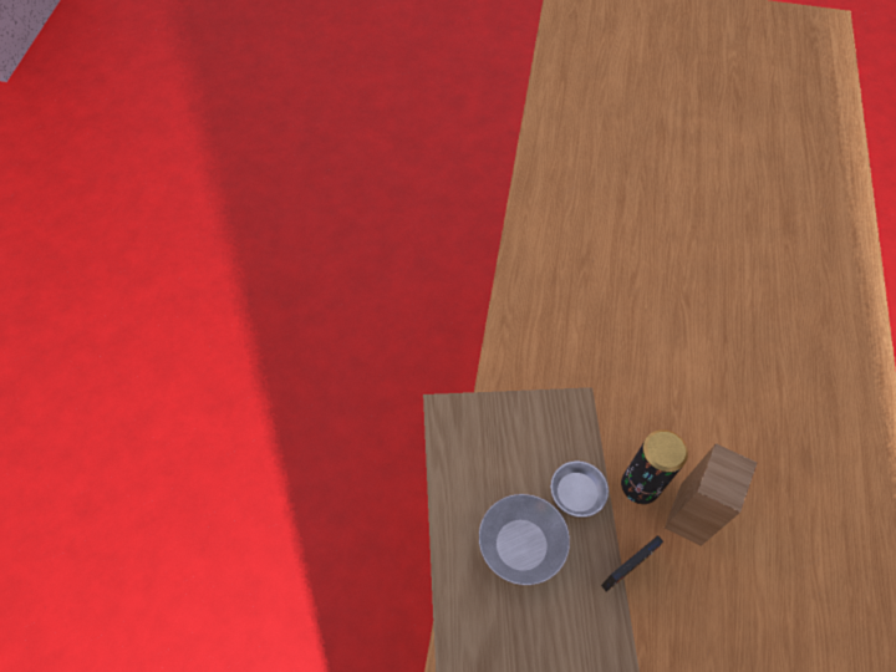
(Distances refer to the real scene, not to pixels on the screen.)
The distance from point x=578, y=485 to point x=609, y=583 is 138 mm.
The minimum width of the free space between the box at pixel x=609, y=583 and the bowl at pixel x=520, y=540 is 53 mm.
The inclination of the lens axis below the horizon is 60 deg.
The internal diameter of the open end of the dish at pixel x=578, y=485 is 71 mm.
